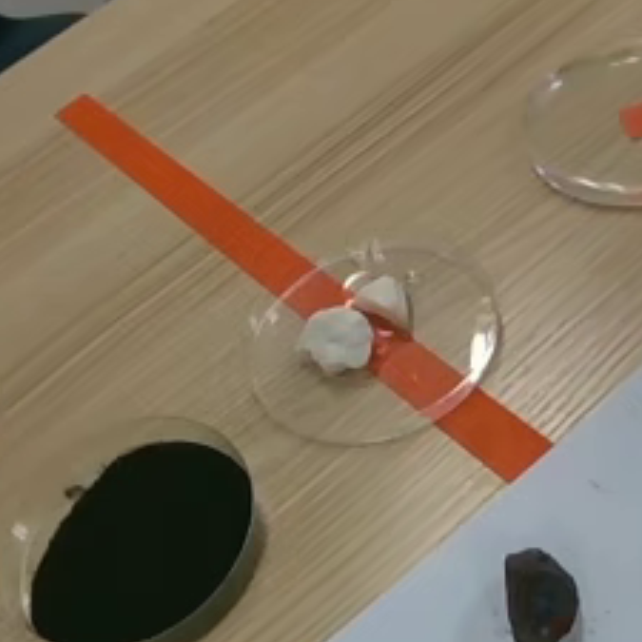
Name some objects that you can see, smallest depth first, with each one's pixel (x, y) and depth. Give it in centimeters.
1. clear petri dish: [426, 372], 38.3 cm
2. white rock: [338, 340], 38.6 cm
3. white rock: [383, 298], 39.4 cm

